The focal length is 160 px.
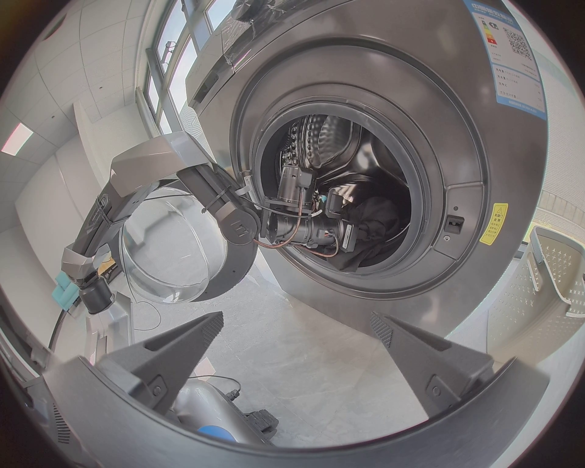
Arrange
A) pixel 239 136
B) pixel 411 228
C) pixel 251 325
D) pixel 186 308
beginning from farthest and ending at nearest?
pixel 186 308 → pixel 251 325 → pixel 239 136 → pixel 411 228

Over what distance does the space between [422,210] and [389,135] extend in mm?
94

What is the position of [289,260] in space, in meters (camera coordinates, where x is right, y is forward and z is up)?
(-0.012, 0.452, -0.077)

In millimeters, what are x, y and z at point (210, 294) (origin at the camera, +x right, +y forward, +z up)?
(-259, 437, -189)

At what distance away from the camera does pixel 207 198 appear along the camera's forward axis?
197 mm

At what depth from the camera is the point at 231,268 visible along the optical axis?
1.384 feet

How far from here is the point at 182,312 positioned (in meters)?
0.735

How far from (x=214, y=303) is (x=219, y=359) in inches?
12.31

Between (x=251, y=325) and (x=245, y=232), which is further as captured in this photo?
(x=251, y=325)

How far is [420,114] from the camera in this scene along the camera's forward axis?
10.0 cm

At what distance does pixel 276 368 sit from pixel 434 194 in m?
0.616

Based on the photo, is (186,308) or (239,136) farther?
(186,308)

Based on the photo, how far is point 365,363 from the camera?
0.373m

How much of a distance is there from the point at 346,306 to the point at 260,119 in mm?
472

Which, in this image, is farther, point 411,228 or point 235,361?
point 235,361

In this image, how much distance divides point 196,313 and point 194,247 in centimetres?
66.0

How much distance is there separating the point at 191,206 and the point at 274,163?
19.9 centimetres

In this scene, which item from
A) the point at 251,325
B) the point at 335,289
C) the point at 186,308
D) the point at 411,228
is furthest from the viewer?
the point at 186,308

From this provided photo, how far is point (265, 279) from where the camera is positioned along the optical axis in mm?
787

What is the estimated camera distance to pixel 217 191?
0.198m

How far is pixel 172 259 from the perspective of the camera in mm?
286

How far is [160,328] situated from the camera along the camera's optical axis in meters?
0.663

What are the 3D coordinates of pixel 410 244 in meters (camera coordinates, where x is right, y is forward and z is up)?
(0.163, 0.190, -0.015)
